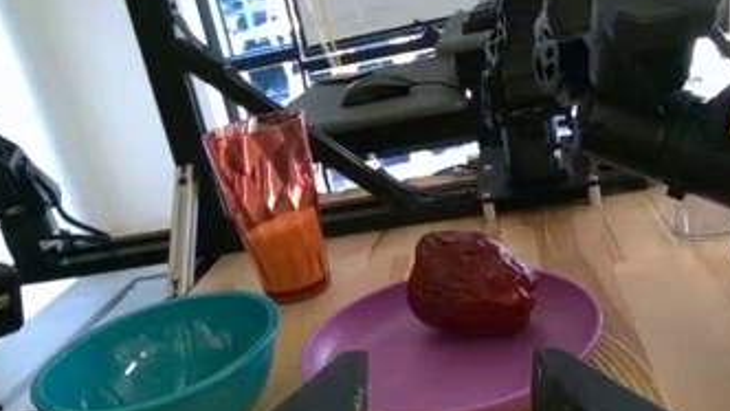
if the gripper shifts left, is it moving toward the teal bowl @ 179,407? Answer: yes
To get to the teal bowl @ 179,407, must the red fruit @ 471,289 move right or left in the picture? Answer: left
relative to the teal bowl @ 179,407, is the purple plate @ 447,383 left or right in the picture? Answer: right
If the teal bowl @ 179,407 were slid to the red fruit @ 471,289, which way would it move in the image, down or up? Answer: up
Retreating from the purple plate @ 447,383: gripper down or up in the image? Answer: up
